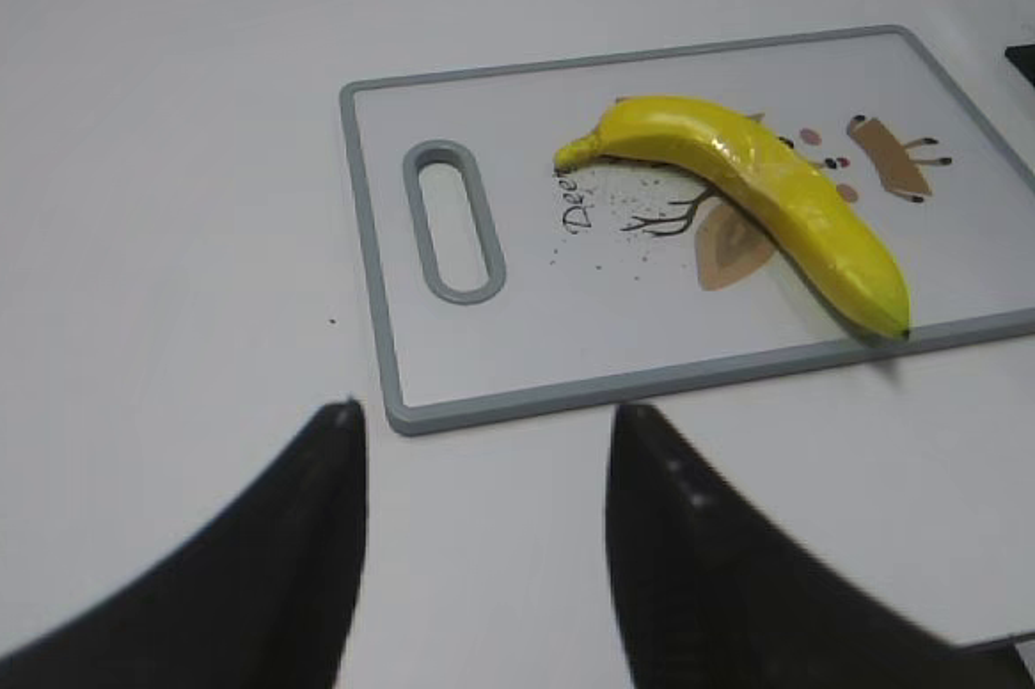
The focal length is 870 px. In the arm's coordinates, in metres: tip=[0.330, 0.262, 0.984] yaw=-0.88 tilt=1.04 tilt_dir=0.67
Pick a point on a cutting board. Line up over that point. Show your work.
Cutting board: at (434, 405)
Going straight down, the gripper lands: below the picture
Offset right in the picture ≈ -0.010 m
Offset up in the picture ≈ 0.126 m
Picture right, in the arm's axes = (cos(yaw), sin(yaw)) = (cos(-0.88), sin(-0.88)) = (0.637, -0.771)
Picture up, in the arm's axes = (-sin(yaw), cos(yaw)) = (0.771, 0.637)
Move = offset right * picture right + offset up * picture up = -0.010 * (0.637, -0.771) + 0.126 * (0.771, 0.637) = (0.091, 0.088) m
Goal = tip + move = (0.330, 0.262) + (0.091, 0.088) = (0.421, 0.350) m
Distance to move = sqrt(0.091^2 + 0.088^2) = 0.127 m
Lined up to begin with (within 0.02 m)? 0.127 >= 0.02, so no
